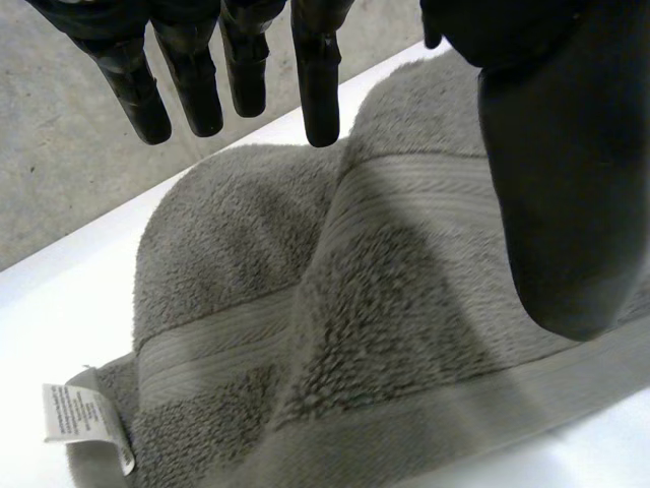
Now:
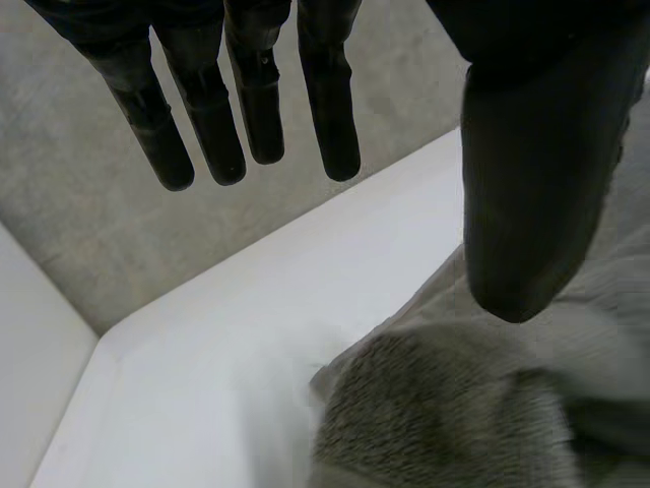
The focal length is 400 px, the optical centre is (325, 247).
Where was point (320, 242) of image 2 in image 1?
[97, 255]
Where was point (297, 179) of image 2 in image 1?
[86, 177]
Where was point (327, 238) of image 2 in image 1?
[105, 250]
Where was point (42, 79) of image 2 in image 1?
out of view
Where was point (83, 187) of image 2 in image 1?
out of view
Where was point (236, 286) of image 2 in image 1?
out of view
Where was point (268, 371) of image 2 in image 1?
out of view
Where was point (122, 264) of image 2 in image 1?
out of view
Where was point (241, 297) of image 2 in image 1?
out of view
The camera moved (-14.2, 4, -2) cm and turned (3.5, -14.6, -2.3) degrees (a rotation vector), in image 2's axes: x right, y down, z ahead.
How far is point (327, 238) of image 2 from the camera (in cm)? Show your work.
Same point in image 1: (105, 250)
Lens distortion: small
Without the rotation = (105, 250) rotated by (-3.5, 14.6, 2.3) degrees = (223, 267)
Shift in x = 223 - 327 = -104 px
Pixels from centre = 223 - 325 = -102 px
Depth = (focal length * move right - pixels from centre * move ahead) / shift = (400 * (-14.2) - (-102) * (-2)) / (-104) = (-5680 - 204) / (-104) = -5884 / (-104) = 56.6 cm
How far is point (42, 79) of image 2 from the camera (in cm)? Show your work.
Same point in image 1: out of view, so can't triangulate
Depth ~ 53.3 cm
